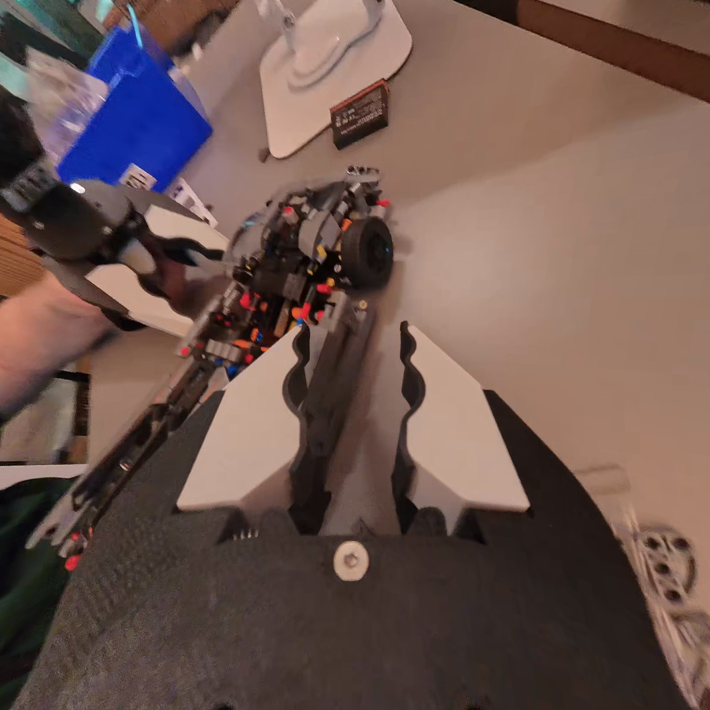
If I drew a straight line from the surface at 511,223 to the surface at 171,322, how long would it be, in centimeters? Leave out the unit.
24.5
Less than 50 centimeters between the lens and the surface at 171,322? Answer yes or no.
yes
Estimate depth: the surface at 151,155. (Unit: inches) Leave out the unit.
16.1
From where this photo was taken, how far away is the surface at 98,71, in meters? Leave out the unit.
0.463
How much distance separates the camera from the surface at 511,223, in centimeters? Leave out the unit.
18.1
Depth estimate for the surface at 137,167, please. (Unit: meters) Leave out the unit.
0.412
